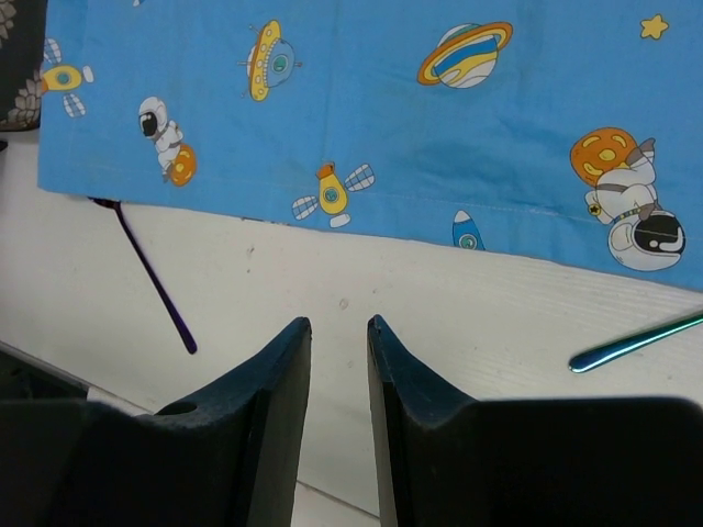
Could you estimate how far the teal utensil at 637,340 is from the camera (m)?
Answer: 0.248 meters.
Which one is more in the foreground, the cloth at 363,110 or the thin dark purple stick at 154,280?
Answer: The cloth.
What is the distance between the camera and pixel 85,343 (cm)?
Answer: 44.9 centimeters.
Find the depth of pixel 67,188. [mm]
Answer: 394 millimeters.
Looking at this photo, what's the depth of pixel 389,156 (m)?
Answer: 0.292 meters.
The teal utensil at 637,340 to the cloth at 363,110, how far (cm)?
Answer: 22.3 centimeters.
